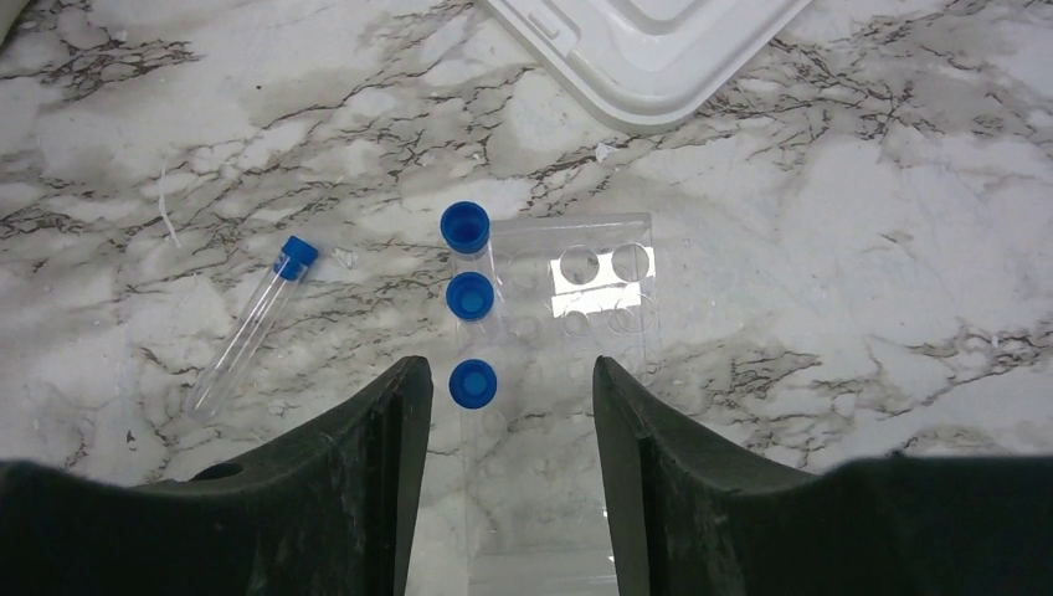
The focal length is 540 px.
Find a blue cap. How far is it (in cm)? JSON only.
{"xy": [473, 379], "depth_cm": 14.1}
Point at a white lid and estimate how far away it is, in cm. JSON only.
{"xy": [641, 55], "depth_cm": 22.9}
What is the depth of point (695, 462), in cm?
7.7
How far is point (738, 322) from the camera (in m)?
0.231
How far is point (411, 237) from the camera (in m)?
0.233
